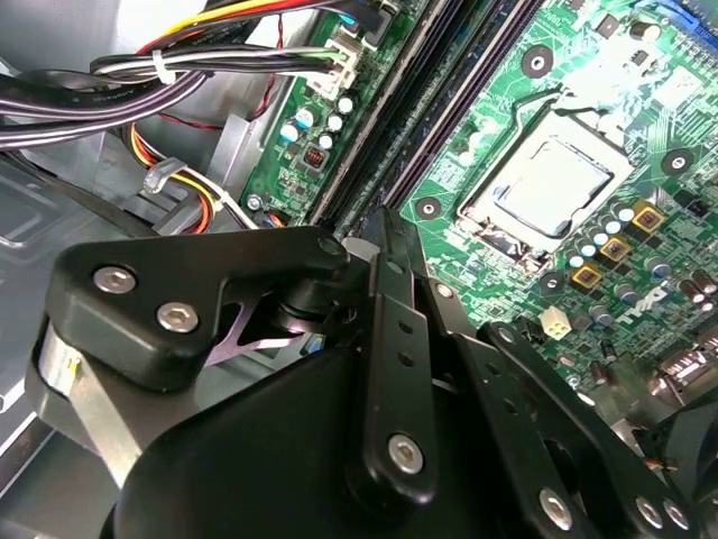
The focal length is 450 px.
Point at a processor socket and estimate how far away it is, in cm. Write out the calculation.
Position in the image: (559, 168)
Edges: (489, 242), (596, 130)
Size in pixels = sqrt((596 - 489)^2 + (242 - 130)^2) = 155 px
Real size ≈ 6.6 cm
Distance = focal length * real size / size in pixels = 450 * 6.6 / 155 = 19.2 cm
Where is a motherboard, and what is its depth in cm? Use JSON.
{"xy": [562, 207], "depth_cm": 19.8}
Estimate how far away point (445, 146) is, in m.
0.20
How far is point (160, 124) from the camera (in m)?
0.22
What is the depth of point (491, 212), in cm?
20.4
